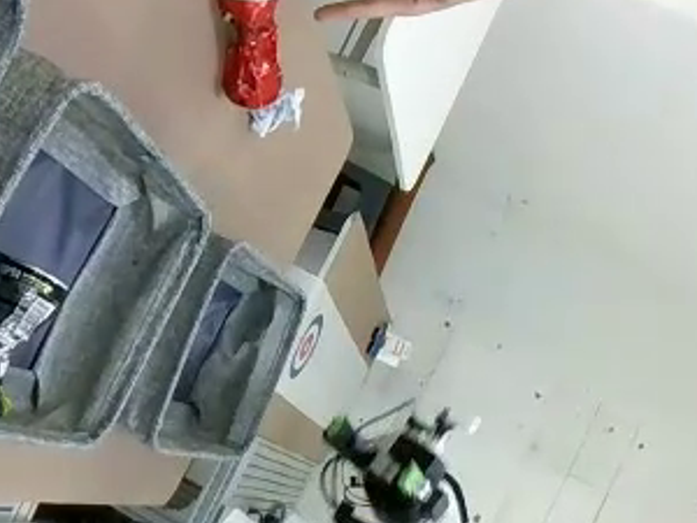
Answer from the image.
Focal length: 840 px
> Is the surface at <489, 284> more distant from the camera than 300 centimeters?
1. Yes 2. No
1.
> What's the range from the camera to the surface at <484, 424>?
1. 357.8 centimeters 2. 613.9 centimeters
1.
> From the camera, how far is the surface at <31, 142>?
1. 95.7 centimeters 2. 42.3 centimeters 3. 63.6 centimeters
2.
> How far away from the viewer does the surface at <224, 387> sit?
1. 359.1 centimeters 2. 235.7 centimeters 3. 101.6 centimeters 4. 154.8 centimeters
3.
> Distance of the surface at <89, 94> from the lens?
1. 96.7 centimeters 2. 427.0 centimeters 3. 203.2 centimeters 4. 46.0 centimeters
4.
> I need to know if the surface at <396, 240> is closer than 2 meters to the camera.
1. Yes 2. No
2.
